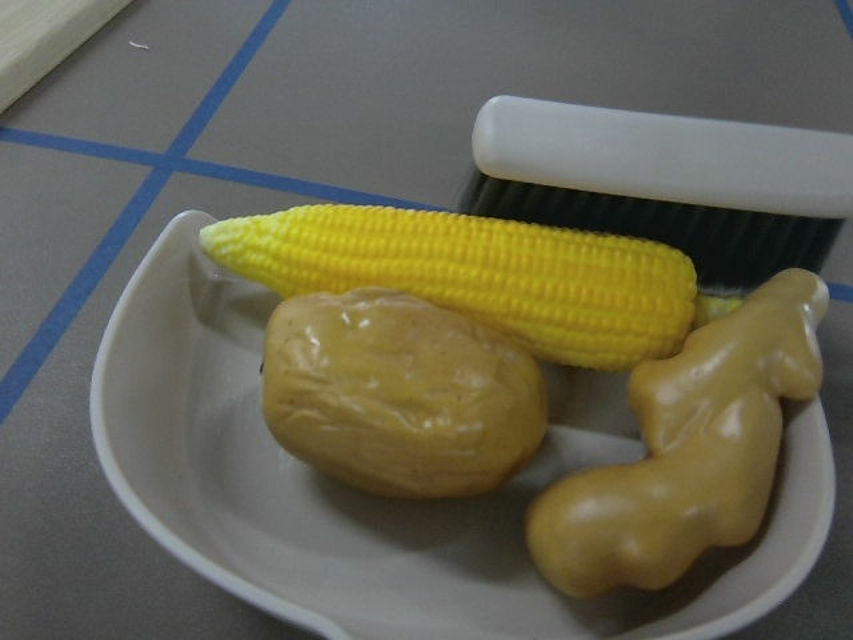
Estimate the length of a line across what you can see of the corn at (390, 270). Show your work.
Physical size ≈ 17.4 cm
Endpoints: (200, 243), (692, 315)
Size in the image = √((692 − 200)² + (315 − 243)²) = 497 px
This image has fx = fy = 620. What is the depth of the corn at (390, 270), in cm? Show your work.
Depth = focal length × physical size / size in the image = 620 × 17.4 / 497 = 21.7 cm
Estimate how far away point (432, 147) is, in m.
0.326
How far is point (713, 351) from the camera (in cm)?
18.0
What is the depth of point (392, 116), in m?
0.339
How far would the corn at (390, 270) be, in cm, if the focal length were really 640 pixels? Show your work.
Depth = focal length × physical size / size in the image = 640 × 17.4 / 497 = 22.4 cm
